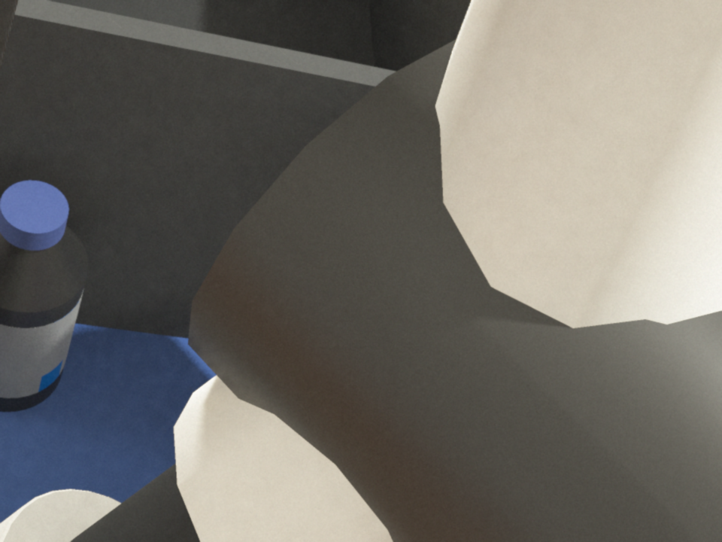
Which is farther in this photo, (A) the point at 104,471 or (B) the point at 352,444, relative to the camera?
(A) the point at 104,471

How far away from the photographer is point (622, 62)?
21.5 centimetres

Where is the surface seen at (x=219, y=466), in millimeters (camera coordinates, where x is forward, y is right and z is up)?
(272, -31, -43)

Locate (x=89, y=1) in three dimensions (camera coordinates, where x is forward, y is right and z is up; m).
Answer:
(0.833, -0.183, 0.181)

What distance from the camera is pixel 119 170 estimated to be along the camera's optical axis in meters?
0.587

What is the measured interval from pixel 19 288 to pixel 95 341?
12.3cm

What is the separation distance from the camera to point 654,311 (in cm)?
23.3

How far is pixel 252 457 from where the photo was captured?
26.8 cm

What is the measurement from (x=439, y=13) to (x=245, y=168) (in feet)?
0.738

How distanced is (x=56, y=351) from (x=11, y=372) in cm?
2.4

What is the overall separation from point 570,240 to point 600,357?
0.023 meters

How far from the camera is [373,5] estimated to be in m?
0.912

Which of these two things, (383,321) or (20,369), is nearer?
(383,321)

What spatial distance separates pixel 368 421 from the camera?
9.65 inches

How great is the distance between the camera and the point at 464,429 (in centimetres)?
23.5

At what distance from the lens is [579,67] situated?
0.714 feet

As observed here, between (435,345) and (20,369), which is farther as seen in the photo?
(20,369)
